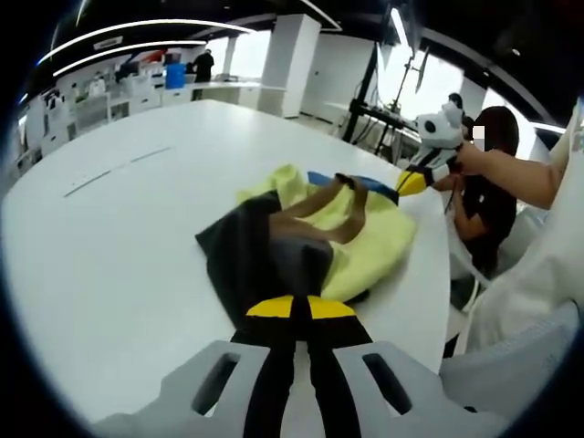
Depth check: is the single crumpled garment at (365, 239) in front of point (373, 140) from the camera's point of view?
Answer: yep
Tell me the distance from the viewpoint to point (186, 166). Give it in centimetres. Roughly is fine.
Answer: I'd say 28 cm.
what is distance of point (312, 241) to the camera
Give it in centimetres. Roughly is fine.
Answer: That's 15 cm.
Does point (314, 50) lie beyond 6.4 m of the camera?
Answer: nope
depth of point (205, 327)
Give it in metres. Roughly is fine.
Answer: About 0.12 m.
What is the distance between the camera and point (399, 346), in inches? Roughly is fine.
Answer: Roughly 5 in.
